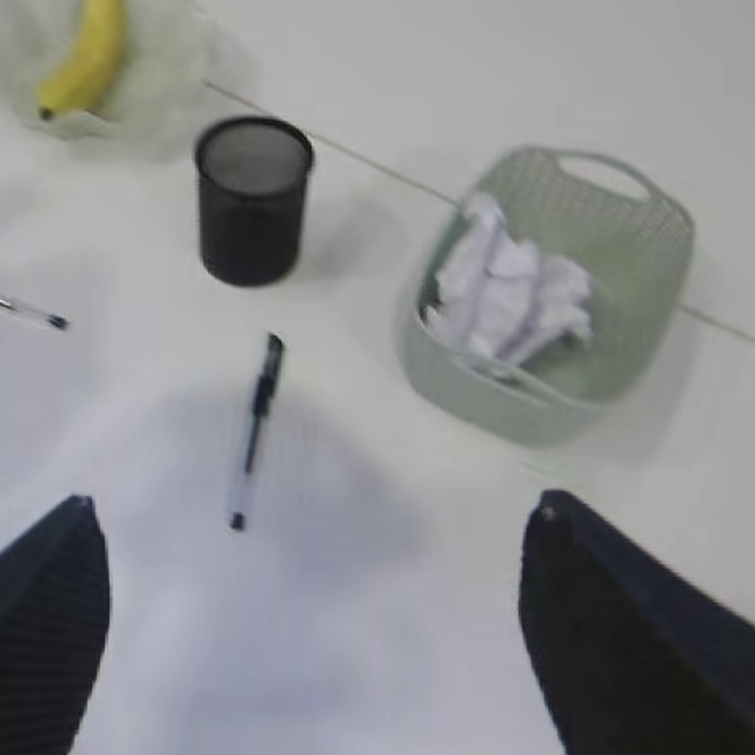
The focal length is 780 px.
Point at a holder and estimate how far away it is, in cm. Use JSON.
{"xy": [253, 199], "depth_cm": 51.3}
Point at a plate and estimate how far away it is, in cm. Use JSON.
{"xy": [166, 78], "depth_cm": 72.8}
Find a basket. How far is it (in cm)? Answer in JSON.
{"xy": [634, 239], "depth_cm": 57.8}
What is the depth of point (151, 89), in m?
0.721
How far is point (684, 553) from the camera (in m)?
0.501
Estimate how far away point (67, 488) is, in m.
0.496
